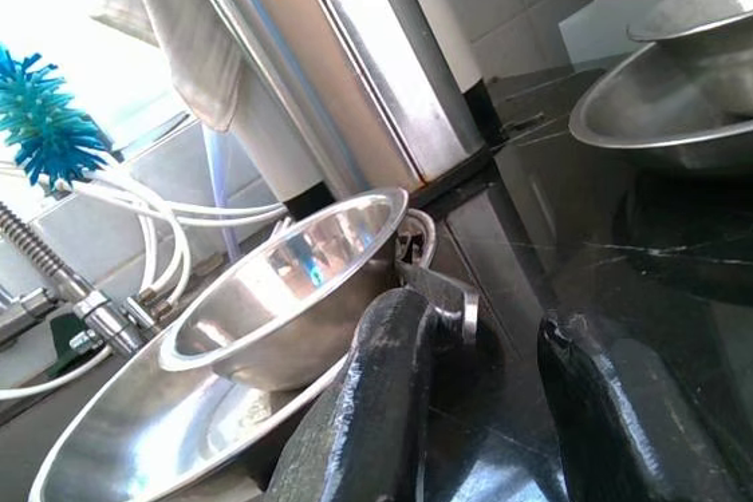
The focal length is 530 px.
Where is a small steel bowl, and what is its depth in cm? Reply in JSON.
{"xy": [314, 307], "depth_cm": 19.6}
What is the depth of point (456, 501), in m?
0.139
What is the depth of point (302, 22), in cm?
31.9
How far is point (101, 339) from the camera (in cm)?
39.6
